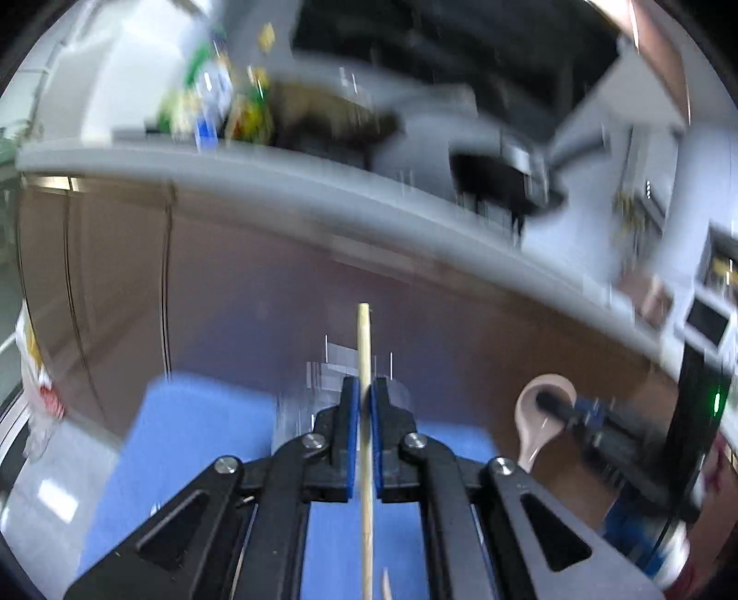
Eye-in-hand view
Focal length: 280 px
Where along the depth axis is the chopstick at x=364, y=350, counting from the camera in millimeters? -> 128
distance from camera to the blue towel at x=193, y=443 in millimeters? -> 281
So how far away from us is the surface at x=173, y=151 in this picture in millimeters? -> 223
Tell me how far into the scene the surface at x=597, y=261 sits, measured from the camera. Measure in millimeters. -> 917
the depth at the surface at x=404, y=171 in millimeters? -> 772
